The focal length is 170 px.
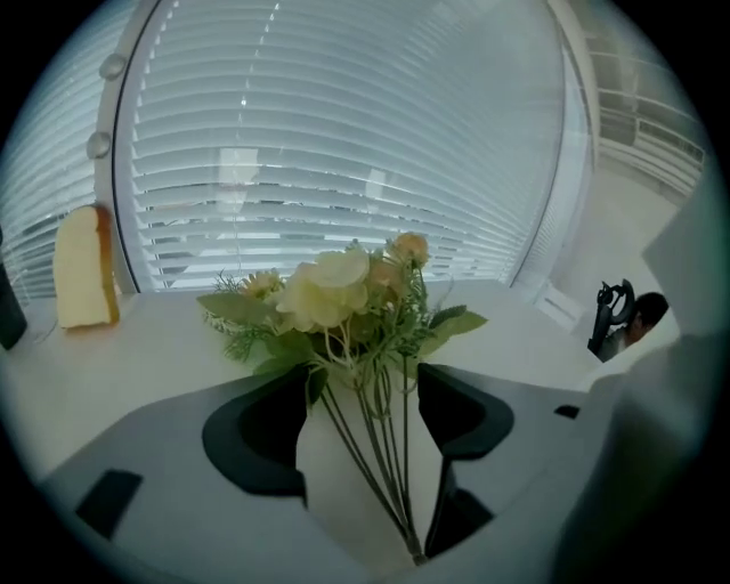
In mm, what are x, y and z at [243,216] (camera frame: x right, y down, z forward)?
(-173, -106, 205)

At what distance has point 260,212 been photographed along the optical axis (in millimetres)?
213

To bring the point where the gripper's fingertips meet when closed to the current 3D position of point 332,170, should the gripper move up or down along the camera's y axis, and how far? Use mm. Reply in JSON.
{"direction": "up", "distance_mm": 228}

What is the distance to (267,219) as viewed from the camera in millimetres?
223

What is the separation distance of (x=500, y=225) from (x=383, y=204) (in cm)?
39.4

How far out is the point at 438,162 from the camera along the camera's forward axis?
0.838 ft

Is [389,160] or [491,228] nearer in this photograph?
[389,160]

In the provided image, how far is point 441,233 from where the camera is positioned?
357 millimetres

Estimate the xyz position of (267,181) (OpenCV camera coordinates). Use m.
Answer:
(-0.133, -0.148, 0.195)

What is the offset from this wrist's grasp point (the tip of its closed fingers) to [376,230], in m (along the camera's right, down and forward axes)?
(0.015, -0.161, 0.192)

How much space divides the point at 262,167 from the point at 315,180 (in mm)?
75

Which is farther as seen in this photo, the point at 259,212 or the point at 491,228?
the point at 491,228

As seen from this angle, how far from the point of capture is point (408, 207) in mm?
295

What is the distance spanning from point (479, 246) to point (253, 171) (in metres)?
0.540

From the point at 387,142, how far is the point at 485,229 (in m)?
0.352

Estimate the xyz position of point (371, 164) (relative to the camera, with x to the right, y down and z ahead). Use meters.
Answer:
(0.010, -0.194, 0.231)

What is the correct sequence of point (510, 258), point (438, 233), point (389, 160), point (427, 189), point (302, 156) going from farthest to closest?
point (510, 258), point (438, 233), point (427, 189), point (389, 160), point (302, 156)

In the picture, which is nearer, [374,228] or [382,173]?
[382,173]

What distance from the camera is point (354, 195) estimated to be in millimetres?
252

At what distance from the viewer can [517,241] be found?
497mm

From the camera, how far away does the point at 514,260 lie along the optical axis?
1.838 feet

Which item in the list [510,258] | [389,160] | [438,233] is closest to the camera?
[389,160]

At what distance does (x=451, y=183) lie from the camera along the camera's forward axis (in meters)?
0.287

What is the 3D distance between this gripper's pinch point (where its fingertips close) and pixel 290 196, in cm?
24.5

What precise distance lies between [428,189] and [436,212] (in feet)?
0.176

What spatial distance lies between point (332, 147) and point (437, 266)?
13.46 inches

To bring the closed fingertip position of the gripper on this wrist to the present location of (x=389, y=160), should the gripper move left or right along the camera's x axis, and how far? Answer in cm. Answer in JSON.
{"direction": "right", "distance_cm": 3.2}
